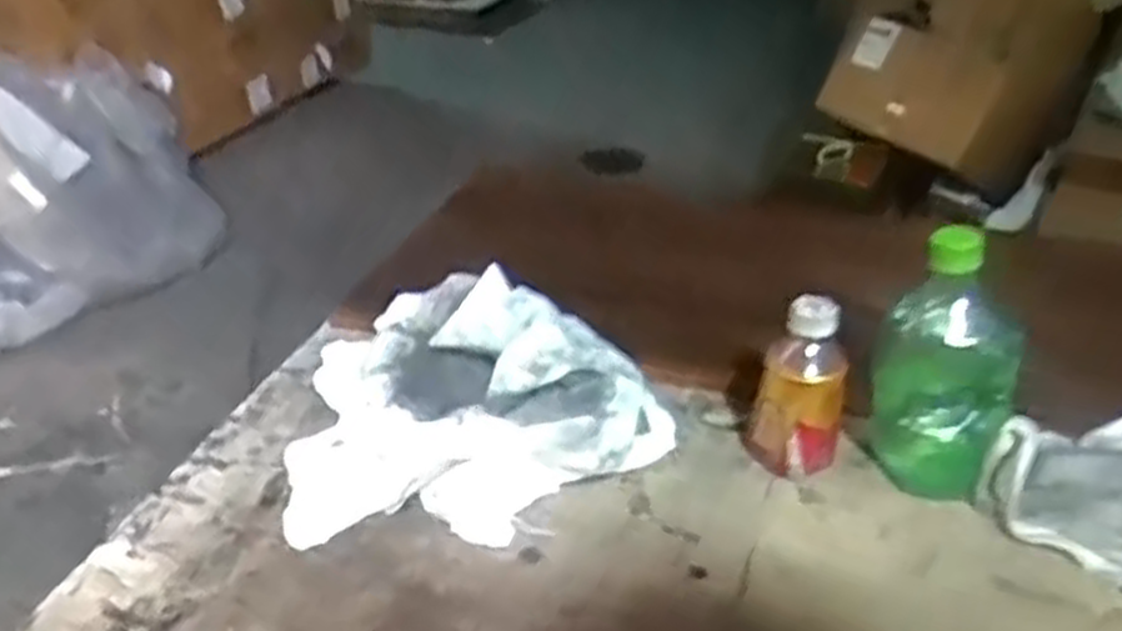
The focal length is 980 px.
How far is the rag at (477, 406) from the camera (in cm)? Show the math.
Endpoints: (288, 445), (676, 445)
Physical size ≈ 30.2 cm
Size in pixels = 676 - 288 = 388 px
Depth = focal length * physical size / size in pixels = 980 * 30.2 / 388 = 76.3 cm
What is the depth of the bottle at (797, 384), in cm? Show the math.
Endpoints: (822, 295), (782, 475)
Physical size ≈ 13.6 cm
Size in pixels = sqrt((822 - 782)^2 + (475 - 295)^2) = 184 px
Depth = focal length * physical size / size in pixels = 980 * 13.6 / 184 = 72.4 cm
